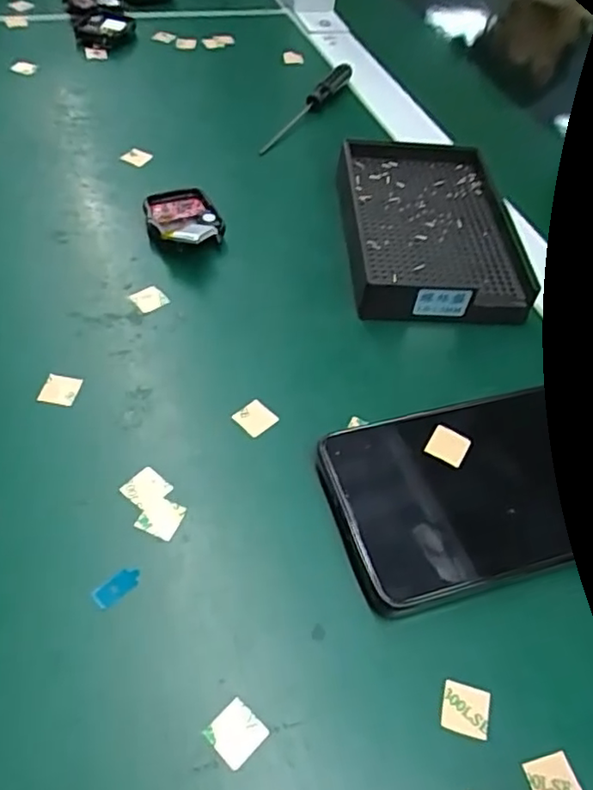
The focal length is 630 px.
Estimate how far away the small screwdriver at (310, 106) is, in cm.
45.1
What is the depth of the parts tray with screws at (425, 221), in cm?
36.2
